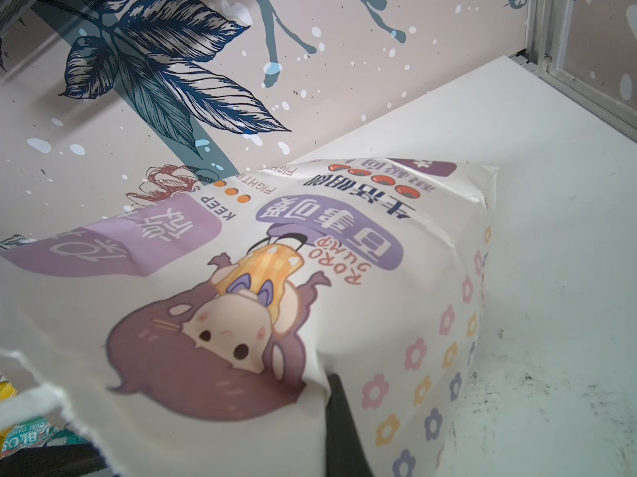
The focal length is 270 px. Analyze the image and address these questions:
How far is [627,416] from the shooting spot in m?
0.171

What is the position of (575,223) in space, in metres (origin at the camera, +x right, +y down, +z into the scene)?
(0.243, -0.013, 0.245)

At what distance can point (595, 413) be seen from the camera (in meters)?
0.178

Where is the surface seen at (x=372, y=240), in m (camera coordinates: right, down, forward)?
(0.027, 0.001, 0.134)

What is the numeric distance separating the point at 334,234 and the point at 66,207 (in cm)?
74.8

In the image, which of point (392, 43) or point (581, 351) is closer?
point (581, 351)

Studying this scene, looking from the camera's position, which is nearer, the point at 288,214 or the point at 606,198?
the point at 288,214

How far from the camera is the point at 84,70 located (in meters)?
0.434

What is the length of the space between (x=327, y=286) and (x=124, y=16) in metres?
0.509

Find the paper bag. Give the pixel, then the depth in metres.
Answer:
[317,289], 0.110 metres

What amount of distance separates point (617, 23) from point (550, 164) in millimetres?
192

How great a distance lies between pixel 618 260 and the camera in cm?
21.6

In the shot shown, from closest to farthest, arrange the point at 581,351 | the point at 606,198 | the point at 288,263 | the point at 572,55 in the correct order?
the point at 288,263, the point at 581,351, the point at 606,198, the point at 572,55

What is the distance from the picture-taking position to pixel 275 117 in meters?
0.499

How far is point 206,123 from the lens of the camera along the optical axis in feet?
1.647

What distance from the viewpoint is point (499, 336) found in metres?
0.226

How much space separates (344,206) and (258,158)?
44.1cm

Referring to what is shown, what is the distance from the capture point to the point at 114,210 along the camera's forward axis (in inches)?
24.65
